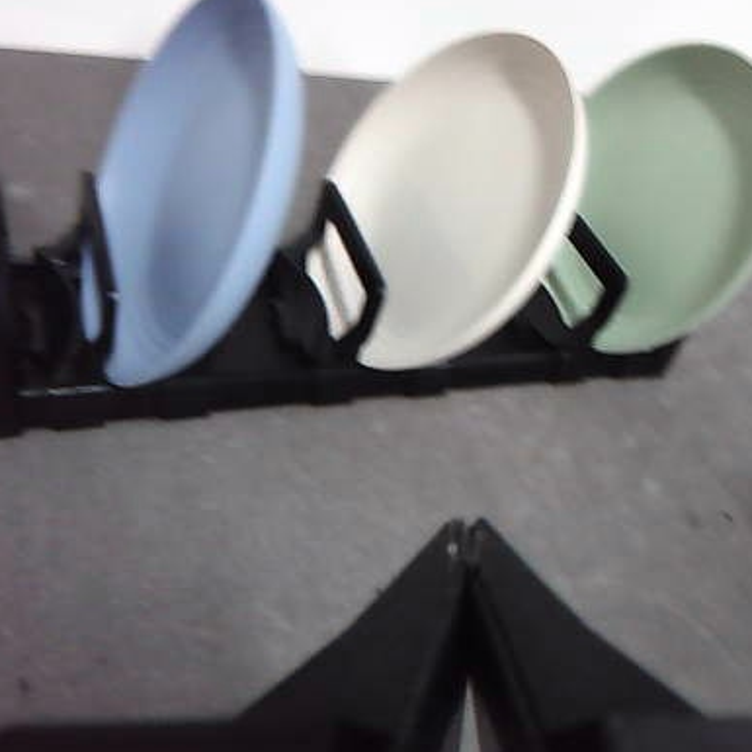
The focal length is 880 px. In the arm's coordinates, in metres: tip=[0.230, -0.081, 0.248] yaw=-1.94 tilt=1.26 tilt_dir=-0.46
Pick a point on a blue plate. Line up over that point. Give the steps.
Blue plate: at (200, 174)
Spot straight below the gripper: below the image
Gap right in the image ≈ -0.103 m
Gap up in the image ≈ 0.332 m
Image right, in the arm's axes = (cos(yaw), sin(yaw)) = (cos(-1.94), sin(-1.94)) = (-0.361, -0.933)
Image up, in the arm's axes = (-sin(yaw), cos(yaw)) = (0.933, -0.361)
Move = gap right × image right + gap up × image up = -0.103 × (-0.361, -0.933) + 0.332 × (0.933, -0.361) = (0.347, -0.024) m
Target = tip + move = (0.230, -0.081) + (0.347, -0.024) = (0.577, -0.105) m
Distance to move = √(0.347² + (-0.024)²) = 0.348 m
Lined up before moving (within 0.02 m)? 0.348 ≥ 0.02, so no
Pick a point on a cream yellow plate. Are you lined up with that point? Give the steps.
Cream yellow plate: at (461, 194)
Spot straight below the gripper: below the image
Gap right in the image ≈ 0.036 m
Gap up in the image ≈ 0.376 m
Image right, in the arm's axes = (cos(yaw), sin(yaw)) = (cos(-1.94), sin(-1.94)) = (-0.361, -0.933)
Image up, in the arm's axes = (-sin(yaw), cos(yaw)) = (0.933, -0.361)
Move = gap right × image right + gap up × image up = 0.036 × (-0.361, -0.933) + 0.376 × (0.933, -0.361) = (0.338, -0.169) m
Target = tip + move = (0.230, -0.081) + (0.338, -0.169) = (0.568, -0.250) m
Distance to move = √(0.338² + (-0.169)²) = 0.378 m
Lined up (within 0.02 m)? 0.378 ≥ 0.02, so no
